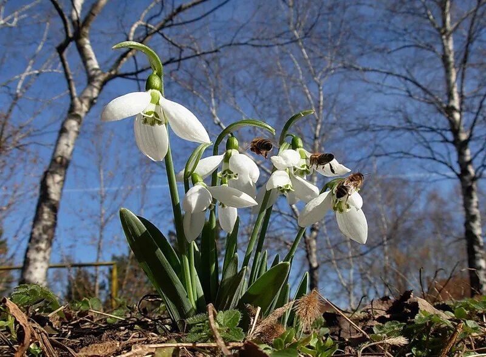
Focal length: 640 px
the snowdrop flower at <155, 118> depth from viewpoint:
10.5in
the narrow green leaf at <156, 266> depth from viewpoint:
10.9in
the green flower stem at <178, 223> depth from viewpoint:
11.0in
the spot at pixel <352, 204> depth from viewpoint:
11.0in
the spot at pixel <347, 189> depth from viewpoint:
10.6in
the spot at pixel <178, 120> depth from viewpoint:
10.4in
